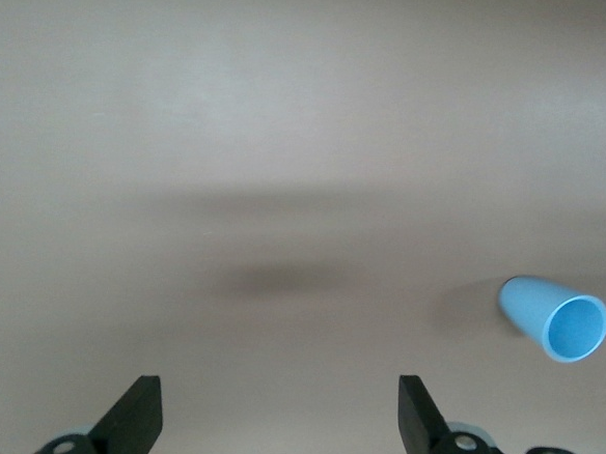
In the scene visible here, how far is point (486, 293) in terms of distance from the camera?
0.54 metres

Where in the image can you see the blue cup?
(554, 319)

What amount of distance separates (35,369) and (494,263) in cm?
58.8

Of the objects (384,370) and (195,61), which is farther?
(384,370)

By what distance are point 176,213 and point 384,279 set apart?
0.27 metres

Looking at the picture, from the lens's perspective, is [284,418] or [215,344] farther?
[284,418]

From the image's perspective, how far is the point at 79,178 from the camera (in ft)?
1.42

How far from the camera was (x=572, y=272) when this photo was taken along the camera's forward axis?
547mm

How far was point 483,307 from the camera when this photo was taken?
54.1 cm

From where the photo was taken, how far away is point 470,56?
1.491ft

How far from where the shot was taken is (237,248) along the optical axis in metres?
0.47

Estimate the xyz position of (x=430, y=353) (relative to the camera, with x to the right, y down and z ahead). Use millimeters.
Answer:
(175, 175, 548)

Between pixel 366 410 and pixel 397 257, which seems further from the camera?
pixel 366 410

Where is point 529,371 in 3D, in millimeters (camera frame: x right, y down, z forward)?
(332, 212, 579)

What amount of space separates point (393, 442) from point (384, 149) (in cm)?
41.8

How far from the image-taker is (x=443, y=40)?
446 mm

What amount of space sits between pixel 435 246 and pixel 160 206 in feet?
1.10

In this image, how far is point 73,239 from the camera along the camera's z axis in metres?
0.45
